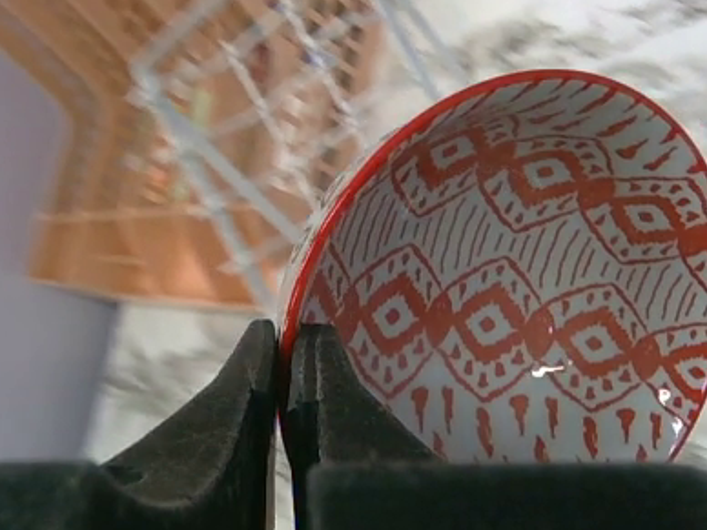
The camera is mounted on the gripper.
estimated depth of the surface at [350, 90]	55.1 centimetres
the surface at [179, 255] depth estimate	62.1 centimetres
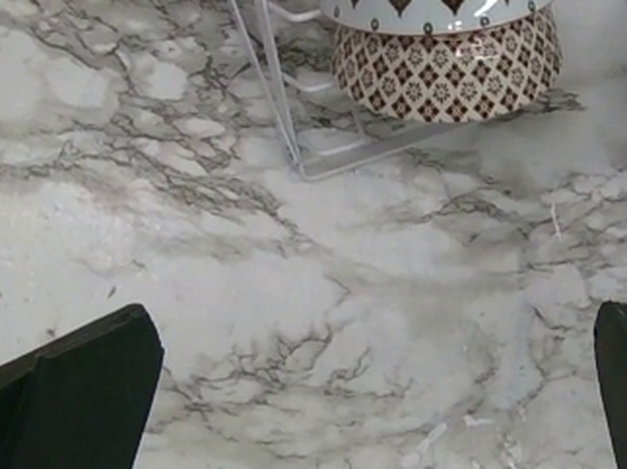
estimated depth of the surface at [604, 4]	47.8 centimetres
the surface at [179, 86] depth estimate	42.9 centimetres
